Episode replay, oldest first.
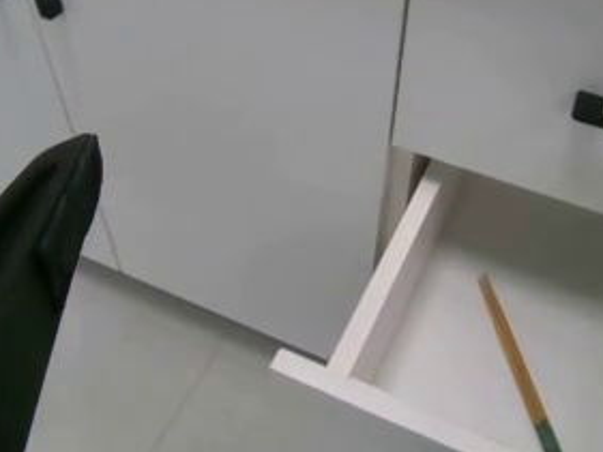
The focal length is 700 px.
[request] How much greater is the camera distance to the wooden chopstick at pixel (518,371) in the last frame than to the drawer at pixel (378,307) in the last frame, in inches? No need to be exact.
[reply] approximately 4 inches
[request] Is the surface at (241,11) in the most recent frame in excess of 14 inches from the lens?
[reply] yes
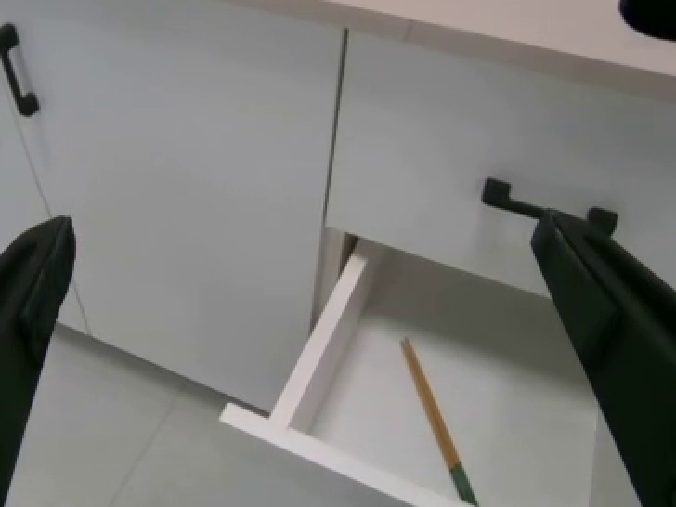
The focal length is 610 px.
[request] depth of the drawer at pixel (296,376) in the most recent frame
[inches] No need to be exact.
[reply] approximately 22 inches
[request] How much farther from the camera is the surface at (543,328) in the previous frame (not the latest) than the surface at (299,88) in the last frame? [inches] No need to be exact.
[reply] 7 inches
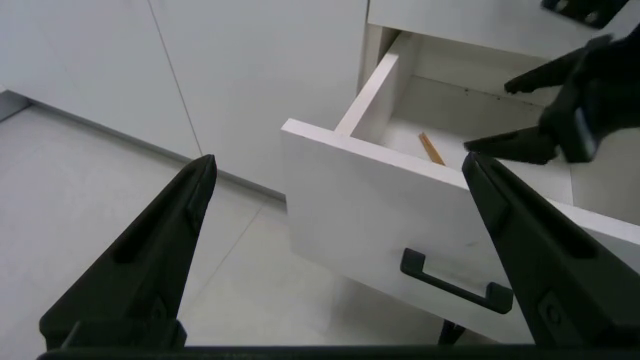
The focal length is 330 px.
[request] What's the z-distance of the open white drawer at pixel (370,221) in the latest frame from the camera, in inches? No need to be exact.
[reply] approximately 13 inches
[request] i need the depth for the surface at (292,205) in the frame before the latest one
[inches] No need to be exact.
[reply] approximately 24 inches
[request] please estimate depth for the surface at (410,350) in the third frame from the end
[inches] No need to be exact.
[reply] approximately 27 inches
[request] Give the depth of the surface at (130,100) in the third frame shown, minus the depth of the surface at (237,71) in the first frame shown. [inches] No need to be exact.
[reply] 5 inches
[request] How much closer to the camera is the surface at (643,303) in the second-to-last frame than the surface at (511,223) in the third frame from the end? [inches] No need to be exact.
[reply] 26 inches
